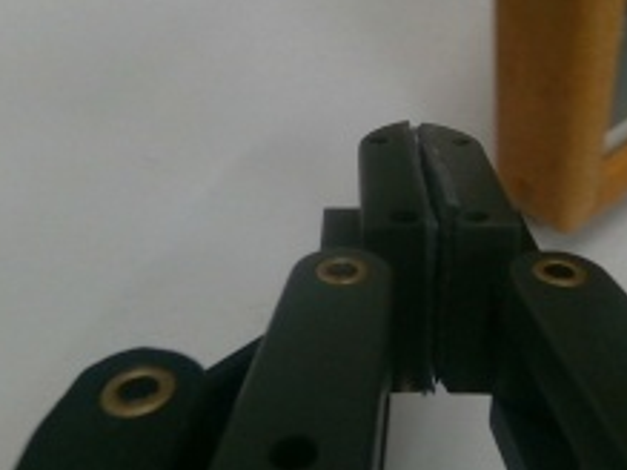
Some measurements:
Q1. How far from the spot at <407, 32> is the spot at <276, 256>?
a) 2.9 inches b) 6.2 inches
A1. a

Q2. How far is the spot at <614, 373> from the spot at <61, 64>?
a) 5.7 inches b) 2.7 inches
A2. a

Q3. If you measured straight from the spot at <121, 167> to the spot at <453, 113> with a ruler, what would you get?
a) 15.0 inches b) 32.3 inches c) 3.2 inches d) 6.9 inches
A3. c

